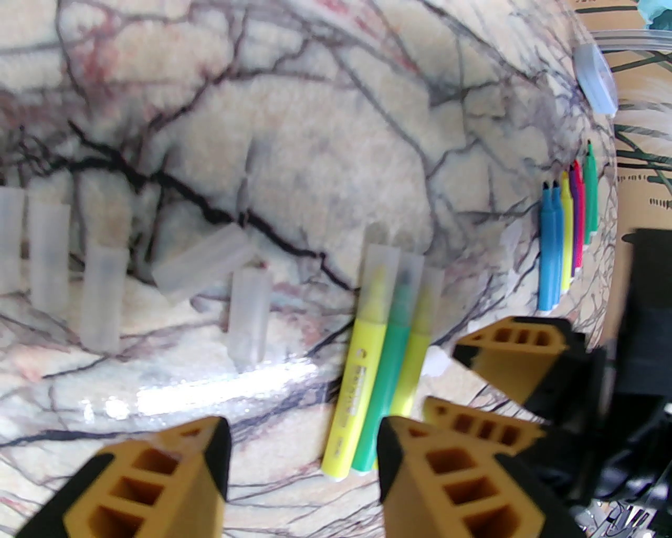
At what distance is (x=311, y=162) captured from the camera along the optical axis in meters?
0.14

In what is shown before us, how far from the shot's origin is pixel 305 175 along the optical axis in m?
0.14

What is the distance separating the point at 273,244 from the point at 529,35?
0.32m

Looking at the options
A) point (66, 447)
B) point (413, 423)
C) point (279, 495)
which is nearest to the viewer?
point (413, 423)

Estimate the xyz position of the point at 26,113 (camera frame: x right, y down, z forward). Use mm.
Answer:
(-101, -52, 85)

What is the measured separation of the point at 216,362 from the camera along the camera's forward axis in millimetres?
136

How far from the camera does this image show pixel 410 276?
0.538 feet

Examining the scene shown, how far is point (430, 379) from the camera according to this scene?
20.4cm

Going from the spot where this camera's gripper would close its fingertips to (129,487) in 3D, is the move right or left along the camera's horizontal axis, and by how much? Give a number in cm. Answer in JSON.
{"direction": "left", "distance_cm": 3.3}

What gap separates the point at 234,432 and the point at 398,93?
181 mm

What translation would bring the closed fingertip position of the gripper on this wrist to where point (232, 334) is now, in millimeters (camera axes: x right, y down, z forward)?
(-24, -15, 46)

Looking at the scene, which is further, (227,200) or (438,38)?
(438,38)

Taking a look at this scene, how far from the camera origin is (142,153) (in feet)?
0.36

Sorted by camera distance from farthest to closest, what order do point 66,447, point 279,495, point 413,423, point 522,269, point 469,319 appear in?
point 522,269
point 469,319
point 279,495
point 66,447
point 413,423

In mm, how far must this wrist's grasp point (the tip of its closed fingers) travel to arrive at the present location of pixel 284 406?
68

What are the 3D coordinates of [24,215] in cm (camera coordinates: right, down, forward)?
(-10.0, -1.5, 9.2)

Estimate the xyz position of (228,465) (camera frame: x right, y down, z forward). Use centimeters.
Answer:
(-2.3, 6.2, 8.9)

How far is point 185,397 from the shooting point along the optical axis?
132 mm

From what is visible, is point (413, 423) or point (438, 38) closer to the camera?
point (413, 423)

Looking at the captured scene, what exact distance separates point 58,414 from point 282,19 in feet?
0.63

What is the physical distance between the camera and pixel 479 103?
0.19m

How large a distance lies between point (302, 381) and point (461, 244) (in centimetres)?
12.2

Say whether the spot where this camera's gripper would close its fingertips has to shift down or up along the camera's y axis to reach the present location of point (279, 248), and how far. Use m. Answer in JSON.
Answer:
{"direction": "up", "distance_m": 0.049}

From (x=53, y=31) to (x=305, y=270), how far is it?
149 mm

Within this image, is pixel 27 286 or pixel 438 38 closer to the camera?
pixel 27 286

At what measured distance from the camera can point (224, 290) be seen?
0.13m
